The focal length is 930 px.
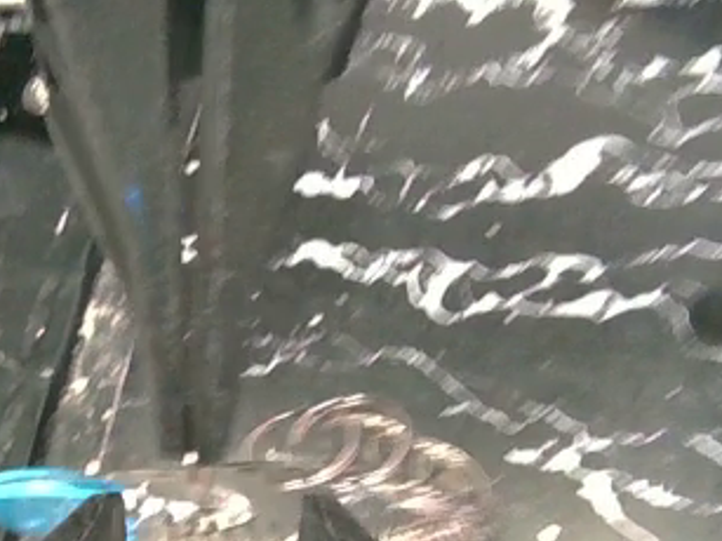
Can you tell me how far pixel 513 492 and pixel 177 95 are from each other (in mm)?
285

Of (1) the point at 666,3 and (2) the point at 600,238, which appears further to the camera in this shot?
(1) the point at 666,3

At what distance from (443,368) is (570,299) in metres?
0.06

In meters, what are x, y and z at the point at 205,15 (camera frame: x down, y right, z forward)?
(-0.037, -0.023, 0.137)

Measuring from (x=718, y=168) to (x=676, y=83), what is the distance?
4.2cm

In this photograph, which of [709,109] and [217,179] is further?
[709,109]

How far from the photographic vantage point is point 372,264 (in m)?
0.42

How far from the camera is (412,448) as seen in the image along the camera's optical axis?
0.39 metres

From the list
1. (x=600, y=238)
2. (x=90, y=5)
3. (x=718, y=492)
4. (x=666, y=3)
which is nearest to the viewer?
(x=90, y=5)

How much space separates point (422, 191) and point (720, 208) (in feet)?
0.40

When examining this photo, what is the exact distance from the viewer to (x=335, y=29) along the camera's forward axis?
0.14m

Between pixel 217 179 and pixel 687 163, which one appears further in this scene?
pixel 687 163

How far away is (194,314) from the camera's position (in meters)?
0.14

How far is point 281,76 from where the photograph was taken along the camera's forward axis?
0.442 feet

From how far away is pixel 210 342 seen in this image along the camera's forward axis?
0.476ft

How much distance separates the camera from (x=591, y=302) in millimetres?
406

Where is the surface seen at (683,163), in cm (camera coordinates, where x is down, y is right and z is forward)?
(-4.3, 13.4, 42.2)

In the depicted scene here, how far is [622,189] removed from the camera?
1.381 ft

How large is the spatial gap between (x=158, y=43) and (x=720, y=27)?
36.6 cm

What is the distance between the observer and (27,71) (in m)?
0.47

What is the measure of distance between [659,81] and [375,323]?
16.1cm

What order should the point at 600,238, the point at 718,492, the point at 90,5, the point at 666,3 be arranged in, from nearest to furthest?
the point at 90,5 < the point at 718,492 < the point at 600,238 < the point at 666,3

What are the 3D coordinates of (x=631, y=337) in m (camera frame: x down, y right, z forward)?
(0.029, 0.110, 0.400)
